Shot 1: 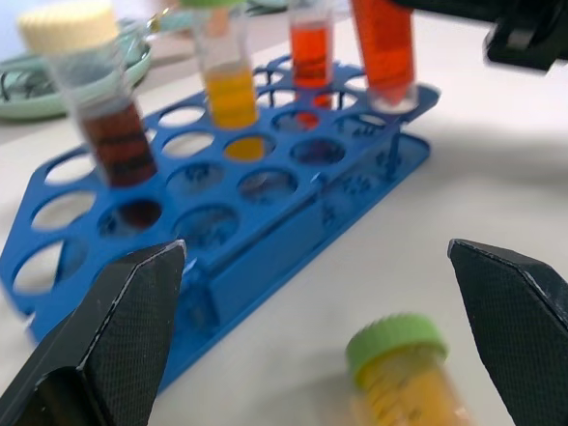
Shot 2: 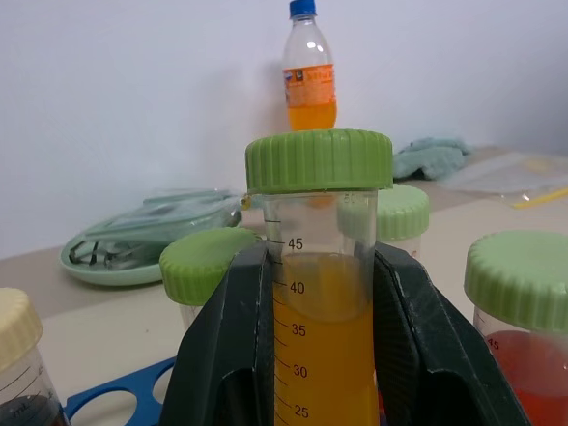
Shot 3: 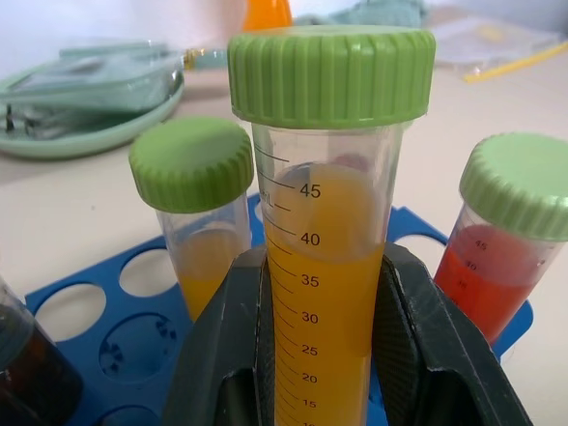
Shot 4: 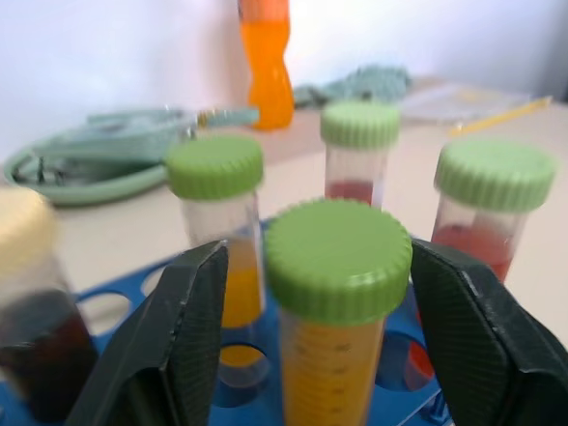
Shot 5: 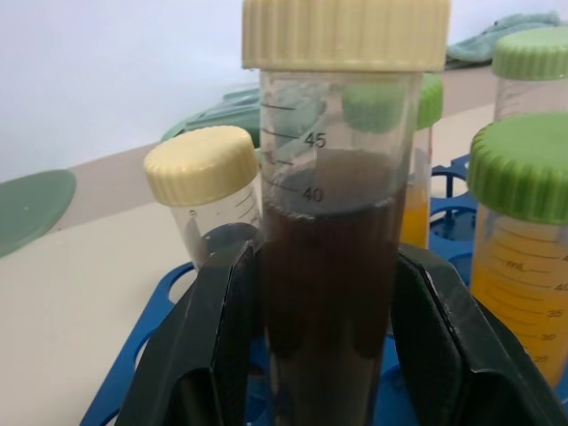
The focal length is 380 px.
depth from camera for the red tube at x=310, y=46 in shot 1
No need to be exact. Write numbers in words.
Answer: twenty-four centimetres
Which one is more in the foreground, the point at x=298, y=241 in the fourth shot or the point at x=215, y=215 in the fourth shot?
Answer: the point at x=298, y=241 in the fourth shot
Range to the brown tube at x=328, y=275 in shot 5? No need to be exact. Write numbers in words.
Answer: seven centimetres
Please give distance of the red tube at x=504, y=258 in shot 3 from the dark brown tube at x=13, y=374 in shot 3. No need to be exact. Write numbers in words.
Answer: fourteen centimetres
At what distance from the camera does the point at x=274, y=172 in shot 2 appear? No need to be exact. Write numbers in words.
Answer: eight centimetres
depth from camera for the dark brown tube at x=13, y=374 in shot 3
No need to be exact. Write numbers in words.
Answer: ten centimetres
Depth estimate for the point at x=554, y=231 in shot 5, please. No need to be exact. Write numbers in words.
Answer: eight centimetres
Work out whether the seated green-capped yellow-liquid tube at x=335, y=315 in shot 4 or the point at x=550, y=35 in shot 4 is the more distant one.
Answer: the point at x=550, y=35 in shot 4
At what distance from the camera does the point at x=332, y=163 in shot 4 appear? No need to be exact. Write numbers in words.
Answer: seventeen centimetres
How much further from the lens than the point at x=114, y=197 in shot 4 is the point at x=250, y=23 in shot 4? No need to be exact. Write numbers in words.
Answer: eleven centimetres
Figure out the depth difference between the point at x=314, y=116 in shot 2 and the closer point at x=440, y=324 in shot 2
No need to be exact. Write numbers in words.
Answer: forty-one centimetres
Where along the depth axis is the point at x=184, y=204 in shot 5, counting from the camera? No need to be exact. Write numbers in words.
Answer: eleven centimetres
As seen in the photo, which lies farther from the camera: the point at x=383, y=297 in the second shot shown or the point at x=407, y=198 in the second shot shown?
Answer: the point at x=407, y=198 in the second shot shown
